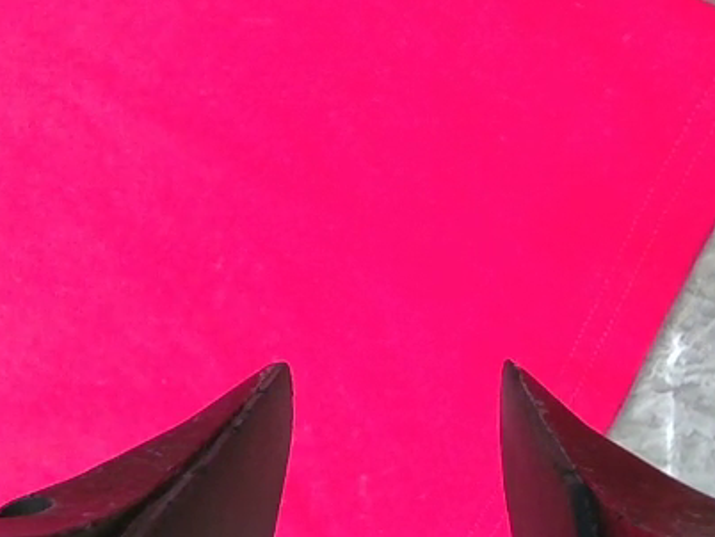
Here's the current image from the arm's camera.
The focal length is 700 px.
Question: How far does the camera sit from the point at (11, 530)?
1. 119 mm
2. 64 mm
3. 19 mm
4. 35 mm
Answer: 2

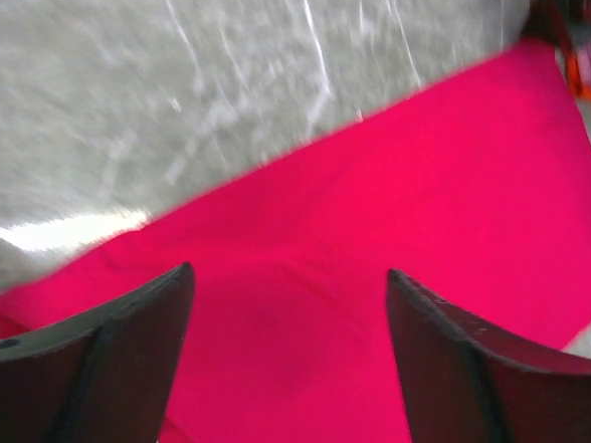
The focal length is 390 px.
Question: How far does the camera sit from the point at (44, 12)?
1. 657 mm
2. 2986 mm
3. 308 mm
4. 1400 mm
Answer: 3

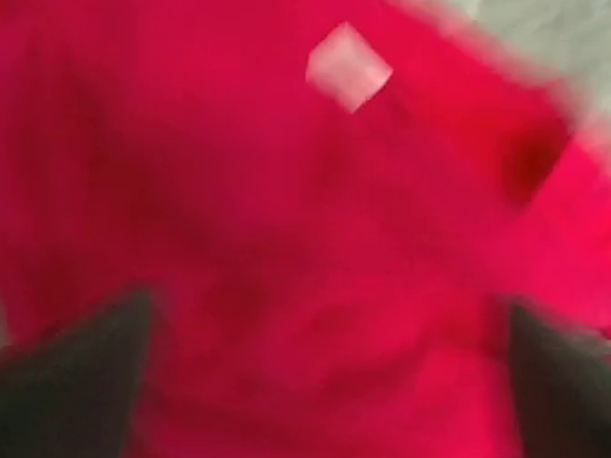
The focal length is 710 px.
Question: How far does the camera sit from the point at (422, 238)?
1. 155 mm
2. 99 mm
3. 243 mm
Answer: 3

